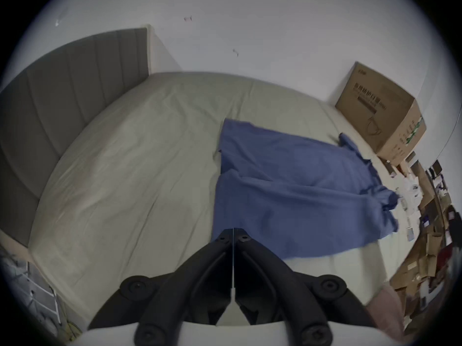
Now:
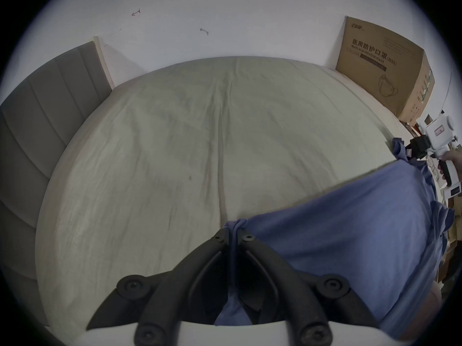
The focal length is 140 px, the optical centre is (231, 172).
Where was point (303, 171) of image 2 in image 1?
[271, 155]
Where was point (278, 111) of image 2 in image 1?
[268, 126]
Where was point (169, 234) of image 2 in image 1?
[201, 163]
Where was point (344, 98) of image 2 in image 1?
[323, 129]
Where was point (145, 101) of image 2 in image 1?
[185, 96]
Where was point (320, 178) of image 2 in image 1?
[279, 161]
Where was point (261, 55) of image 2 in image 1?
[274, 82]
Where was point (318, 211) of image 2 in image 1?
[274, 172]
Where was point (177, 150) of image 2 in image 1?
[209, 130]
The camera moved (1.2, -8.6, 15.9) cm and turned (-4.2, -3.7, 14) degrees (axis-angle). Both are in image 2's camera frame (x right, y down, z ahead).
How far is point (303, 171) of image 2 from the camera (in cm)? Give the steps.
In image 1: (271, 155)
Lens distortion: too large to triangulate
Depth by eye ≈ 15.7 cm
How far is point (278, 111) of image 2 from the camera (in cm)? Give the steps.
In image 1: (268, 126)
Lens distortion: too large to triangulate
Depth by eye ≈ 23.2 cm
